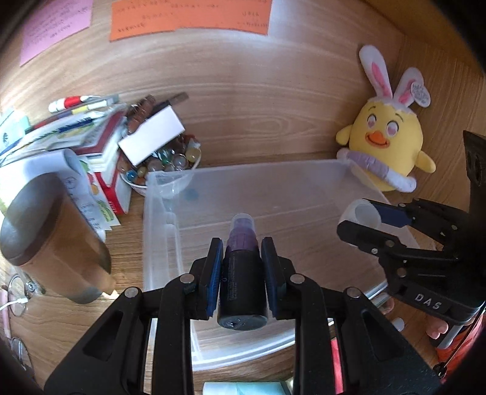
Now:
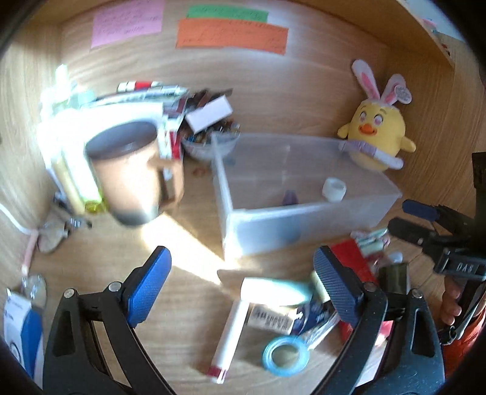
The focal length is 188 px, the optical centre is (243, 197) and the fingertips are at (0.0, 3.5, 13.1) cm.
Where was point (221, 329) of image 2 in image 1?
out of view
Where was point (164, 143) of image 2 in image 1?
[92, 190]
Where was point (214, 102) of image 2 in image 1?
[156, 118]
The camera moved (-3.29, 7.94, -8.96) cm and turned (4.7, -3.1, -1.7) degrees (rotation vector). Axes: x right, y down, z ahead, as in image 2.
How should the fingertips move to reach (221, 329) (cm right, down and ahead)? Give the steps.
Same point in image 1: out of view, so can't triangulate
Depth ~ 14.0 cm
Right of the camera ~ -2.1 cm
Down from the camera ~ 12.1 cm
Offset = (right, down, depth) - fingertips = (-2.1, 12.1, 14.0) - (0.0, 3.5, 13.1) = (-2.1, 8.6, 0.9) cm
Between the fingers? no
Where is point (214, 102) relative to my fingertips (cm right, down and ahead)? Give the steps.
Same point in image 1: (156, 118)
Lens distortion: too large to triangulate
Depth ~ 27.1 cm
Right of the camera ~ -4.6 cm
Down from the camera ~ -15.2 cm
Offset = (right, down, depth) - fingertips = (-4.6, -15.2, 27.1) - (0.0, 3.5, 13.1) = (-4.6, -18.7, 14.0) cm
Between the fingers? no
